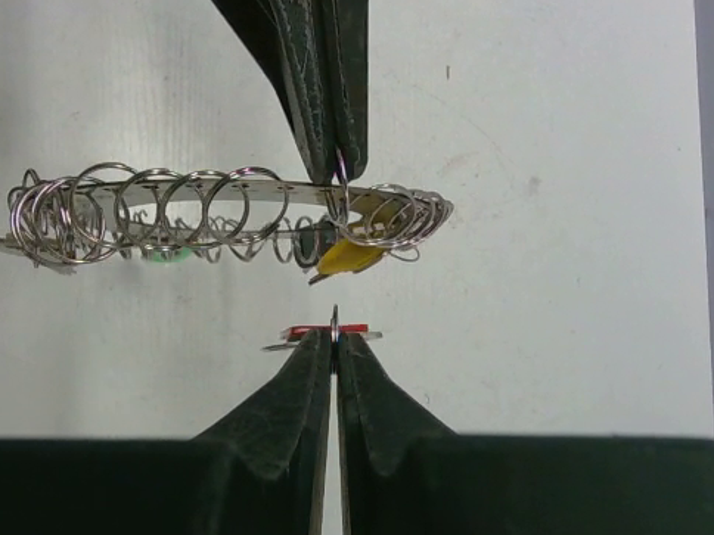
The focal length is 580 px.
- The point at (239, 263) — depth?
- 395 millimetres
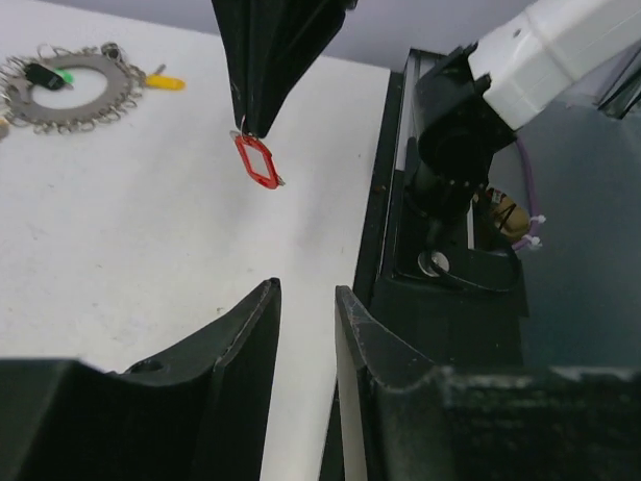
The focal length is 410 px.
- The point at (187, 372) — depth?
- 70 millimetres
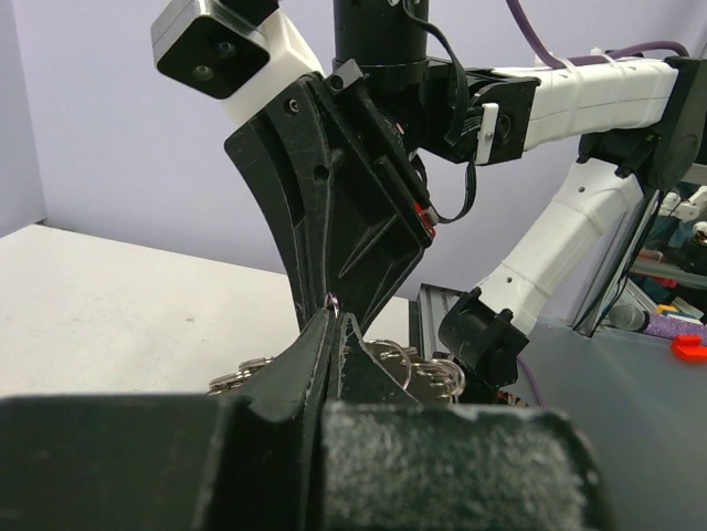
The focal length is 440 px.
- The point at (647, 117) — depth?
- 396 millimetres
